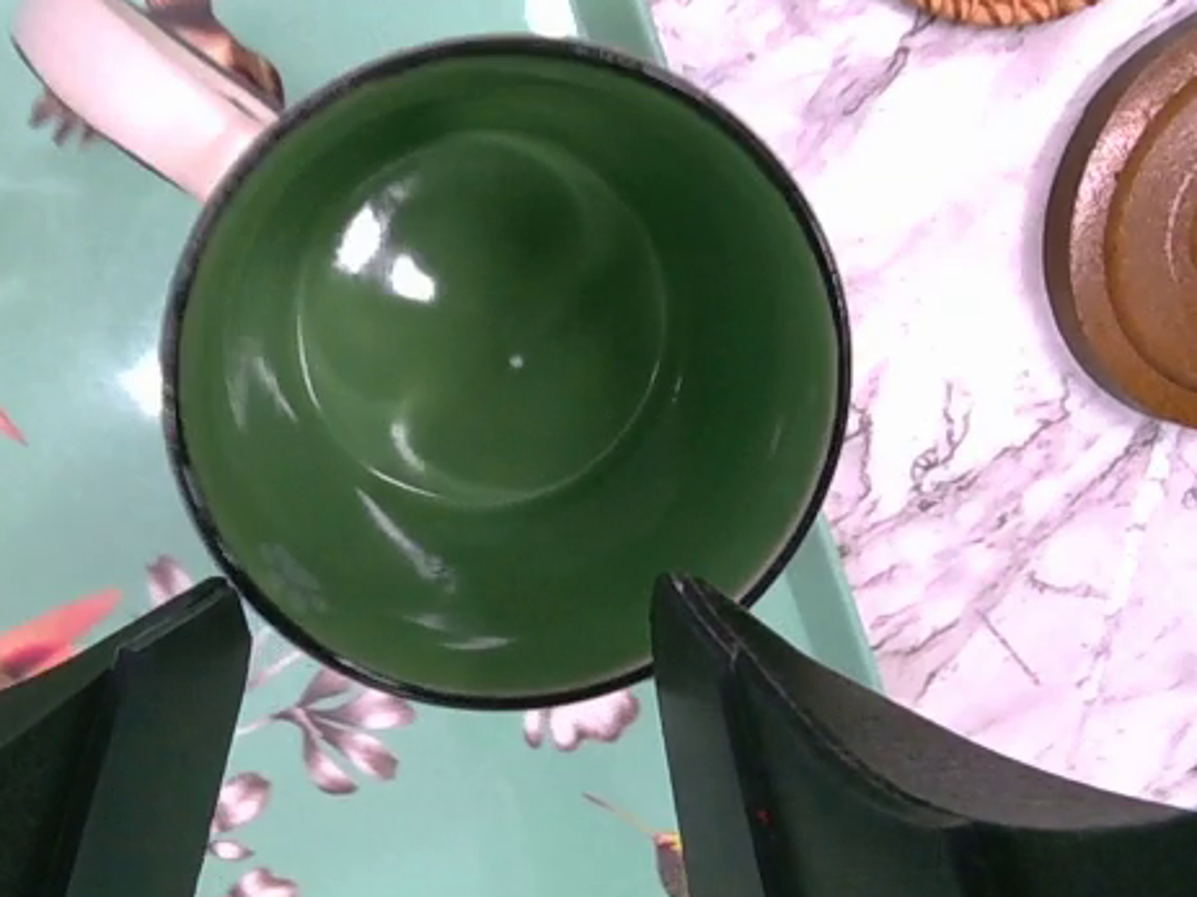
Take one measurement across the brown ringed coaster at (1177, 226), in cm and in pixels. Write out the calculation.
Real size ≈ 9.8 cm
Edges: (1178, 27), (1178, 422)
Apparent size = 422 − 27 = 395 px
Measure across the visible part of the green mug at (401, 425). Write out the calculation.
Real size ≈ 9.5 cm
Edges: (365, 681), (457, 39)
Apparent size = √((457 − 365)² + (681 − 39)²) = 649 px
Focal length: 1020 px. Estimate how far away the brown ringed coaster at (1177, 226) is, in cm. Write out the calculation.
Depth = focal length × real size / apparent size = 1020 × 9.8 / 395 = 25.3 cm
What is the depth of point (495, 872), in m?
0.297
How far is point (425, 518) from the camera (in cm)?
19.5
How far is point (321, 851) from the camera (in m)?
0.292
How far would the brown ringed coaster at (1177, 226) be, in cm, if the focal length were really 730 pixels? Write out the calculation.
Depth = focal length × real size / apparent size = 730 × 9.8 / 395 = 18.1 cm
